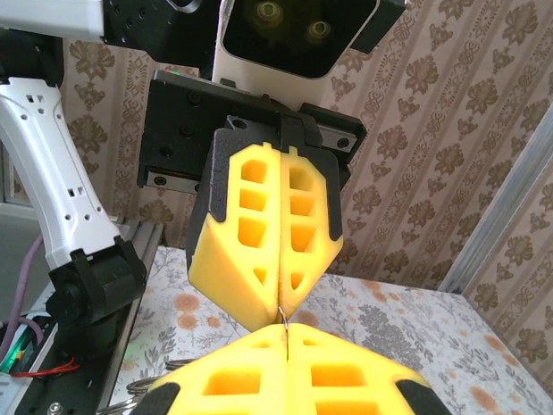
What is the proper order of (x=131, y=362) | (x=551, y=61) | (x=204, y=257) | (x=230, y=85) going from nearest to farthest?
1. (x=204, y=257)
2. (x=230, y=85)
3. (x=131, y=362)
4. (x=551, y=61)

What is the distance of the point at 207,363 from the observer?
71mm

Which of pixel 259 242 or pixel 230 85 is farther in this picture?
pixel 230 85

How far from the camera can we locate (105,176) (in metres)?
0.662

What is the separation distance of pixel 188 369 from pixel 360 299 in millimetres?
667

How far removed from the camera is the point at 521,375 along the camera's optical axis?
0.622 m

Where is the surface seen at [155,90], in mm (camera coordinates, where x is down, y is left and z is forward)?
(-44, 46, 132)

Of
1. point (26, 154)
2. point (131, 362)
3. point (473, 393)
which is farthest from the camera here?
point (473, 393)

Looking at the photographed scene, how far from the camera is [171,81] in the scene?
0.131 metres

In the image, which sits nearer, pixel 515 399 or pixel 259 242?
pixel 259 242

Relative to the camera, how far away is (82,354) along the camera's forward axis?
1.304ft

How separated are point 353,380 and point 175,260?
60.1cm

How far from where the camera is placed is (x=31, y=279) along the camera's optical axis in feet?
1.650

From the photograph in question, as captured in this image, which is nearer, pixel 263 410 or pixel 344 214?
pixel 263 410

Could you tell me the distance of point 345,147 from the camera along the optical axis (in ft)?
0.579

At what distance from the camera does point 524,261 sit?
73.5 cm

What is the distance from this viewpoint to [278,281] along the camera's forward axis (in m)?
0.113

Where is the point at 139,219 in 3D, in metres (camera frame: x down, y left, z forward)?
(0.024, 0.278, 0.712)

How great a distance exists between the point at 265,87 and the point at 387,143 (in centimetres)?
60.1

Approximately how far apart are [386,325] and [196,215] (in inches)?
23.80

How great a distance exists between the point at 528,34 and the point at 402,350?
624 millimetres

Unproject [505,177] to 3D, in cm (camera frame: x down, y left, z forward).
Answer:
(-6.9, -51.7, 77.3)

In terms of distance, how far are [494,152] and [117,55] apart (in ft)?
2.501
